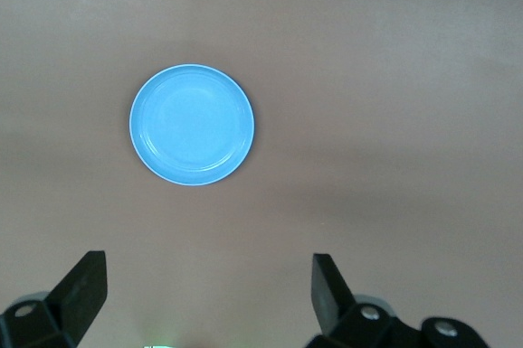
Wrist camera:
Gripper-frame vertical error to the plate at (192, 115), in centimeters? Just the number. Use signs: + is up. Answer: 4.0
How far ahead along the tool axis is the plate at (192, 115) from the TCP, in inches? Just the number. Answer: 16.4
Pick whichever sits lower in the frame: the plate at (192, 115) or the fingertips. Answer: the fingertips
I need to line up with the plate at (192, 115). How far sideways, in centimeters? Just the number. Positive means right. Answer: -5.6
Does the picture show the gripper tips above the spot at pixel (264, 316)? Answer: yes
